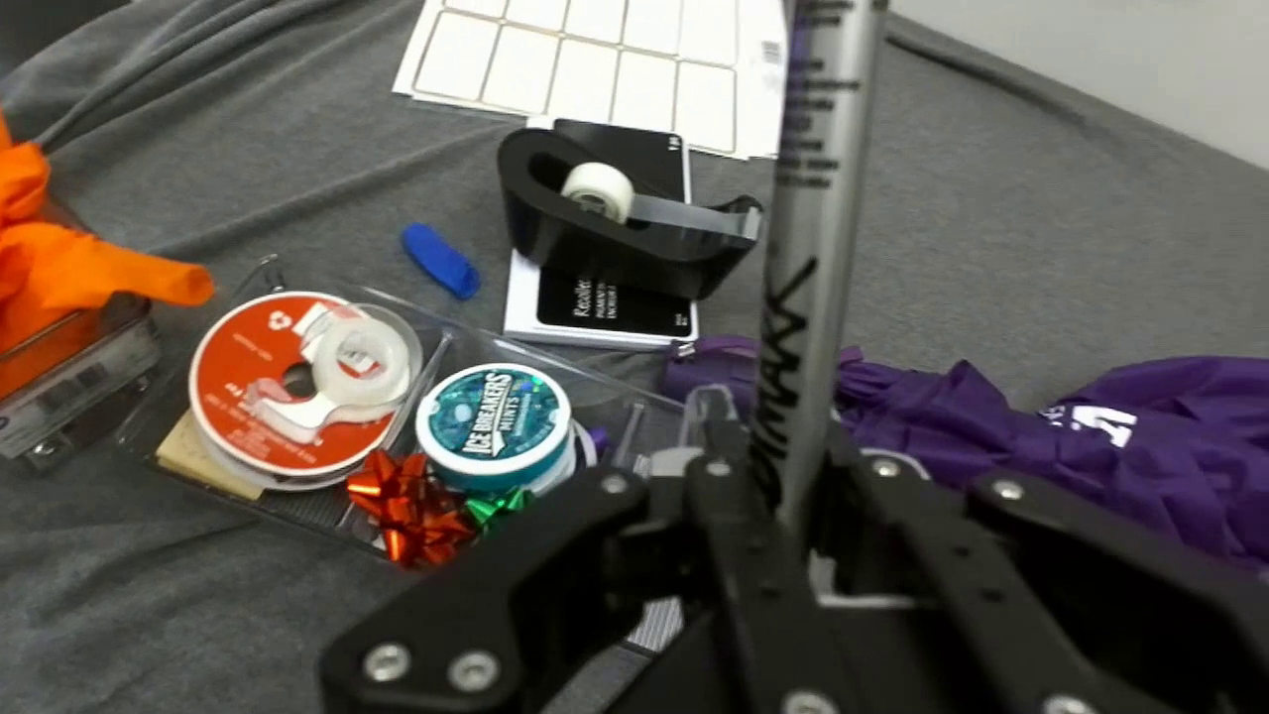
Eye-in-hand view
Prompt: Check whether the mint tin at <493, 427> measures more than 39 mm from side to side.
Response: yes

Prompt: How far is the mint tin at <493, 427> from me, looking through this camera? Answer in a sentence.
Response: The mint tin at <493, 427> is at a depth of 36.4 cm.

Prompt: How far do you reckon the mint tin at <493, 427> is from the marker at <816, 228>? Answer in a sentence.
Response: The actual distance between the mint tin at <493, 427> and the marker at <816, 228> is close to 27.1 cm.

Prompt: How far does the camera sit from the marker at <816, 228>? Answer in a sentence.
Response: In camera coordinates, the marker at <816, 228> has a depth of 11.9 cm.

